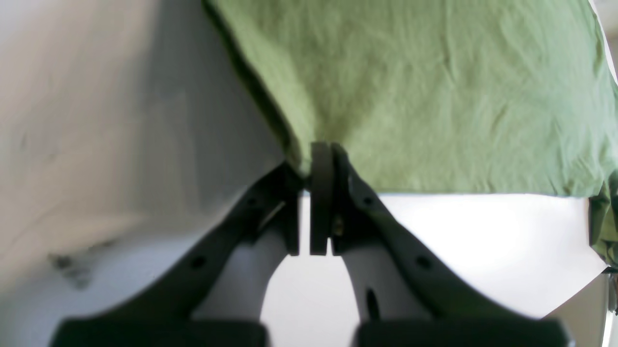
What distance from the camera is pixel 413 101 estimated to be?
0.571 ft

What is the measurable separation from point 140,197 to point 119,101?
0.037 m

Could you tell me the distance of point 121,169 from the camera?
0.312ft

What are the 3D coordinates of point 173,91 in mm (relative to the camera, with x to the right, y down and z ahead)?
(-57, -34, 105)

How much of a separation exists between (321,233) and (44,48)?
0.115m

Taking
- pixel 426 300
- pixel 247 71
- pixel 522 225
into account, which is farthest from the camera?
pixel 522 225

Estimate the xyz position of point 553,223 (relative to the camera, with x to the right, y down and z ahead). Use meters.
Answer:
(0.227, 0.045, 0.245)

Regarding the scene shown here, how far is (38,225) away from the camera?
0.273 ft

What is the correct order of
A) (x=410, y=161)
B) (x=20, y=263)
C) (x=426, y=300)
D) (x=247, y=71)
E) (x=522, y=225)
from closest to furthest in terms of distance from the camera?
(x=426, y=300) → (x=20, y=263) → (x=247, y=71) → (x=410, y=161) → (x=522, y=225)

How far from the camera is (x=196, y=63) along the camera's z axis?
0.110 meters

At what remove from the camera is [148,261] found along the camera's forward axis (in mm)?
96

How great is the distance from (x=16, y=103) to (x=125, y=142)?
0.107 ft

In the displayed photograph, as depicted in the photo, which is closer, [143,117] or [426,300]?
[426,300]

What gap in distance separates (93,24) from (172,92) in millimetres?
35

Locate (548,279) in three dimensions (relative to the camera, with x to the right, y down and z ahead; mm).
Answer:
(210, 92, 231)

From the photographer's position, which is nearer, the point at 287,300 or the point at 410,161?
the point at 287,300

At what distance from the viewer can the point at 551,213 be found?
9.68 inches

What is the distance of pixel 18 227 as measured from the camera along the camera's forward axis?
0.081 meters

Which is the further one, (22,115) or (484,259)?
(484,259)

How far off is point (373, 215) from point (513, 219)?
8.15 inches

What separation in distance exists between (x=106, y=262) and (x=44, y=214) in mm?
25

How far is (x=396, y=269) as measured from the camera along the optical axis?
0.204 ft

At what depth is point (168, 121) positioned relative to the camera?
104 millimetres
